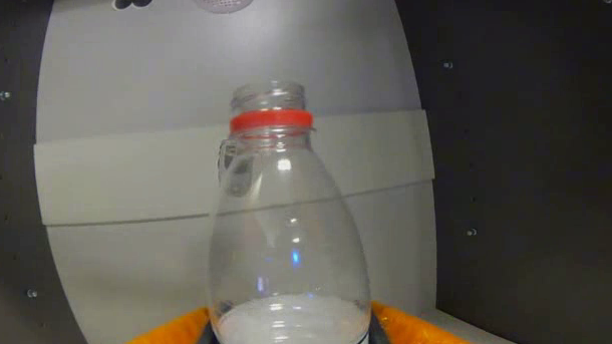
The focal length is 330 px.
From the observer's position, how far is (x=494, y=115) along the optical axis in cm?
21.4

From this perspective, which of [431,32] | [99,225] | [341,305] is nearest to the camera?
[341,305]

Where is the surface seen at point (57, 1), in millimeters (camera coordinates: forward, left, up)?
(203, 247, 188)

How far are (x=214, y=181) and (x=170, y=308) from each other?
13.1 centimetres

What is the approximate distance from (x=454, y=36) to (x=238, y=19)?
0.635 ft

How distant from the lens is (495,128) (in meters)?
0.216

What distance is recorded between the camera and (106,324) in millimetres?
216

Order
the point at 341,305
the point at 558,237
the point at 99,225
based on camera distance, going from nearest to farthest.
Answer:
1. the point at 341,305
2. the point at 558,237
3. the point at 99,225

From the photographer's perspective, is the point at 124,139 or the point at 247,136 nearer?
the point at 247,136

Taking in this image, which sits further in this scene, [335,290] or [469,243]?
[469,243]

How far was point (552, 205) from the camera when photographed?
170 millimetres

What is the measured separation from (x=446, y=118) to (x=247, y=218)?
23.7cm

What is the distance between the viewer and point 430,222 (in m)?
0.306

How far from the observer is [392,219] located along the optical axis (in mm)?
289

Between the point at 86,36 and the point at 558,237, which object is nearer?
the point at 558,237

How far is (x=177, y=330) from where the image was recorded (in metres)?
0.110

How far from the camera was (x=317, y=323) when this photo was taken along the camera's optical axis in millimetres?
97

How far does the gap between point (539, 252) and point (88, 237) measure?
1.129 feet

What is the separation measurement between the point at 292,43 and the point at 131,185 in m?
0.195

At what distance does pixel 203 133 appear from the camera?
23.5 cm

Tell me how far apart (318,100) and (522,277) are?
0.795ft

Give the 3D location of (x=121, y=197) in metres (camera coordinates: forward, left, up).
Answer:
(0.218, 0.141, -0.024)

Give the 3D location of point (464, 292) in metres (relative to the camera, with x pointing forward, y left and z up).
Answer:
(0.272, -0.157, -0.138)
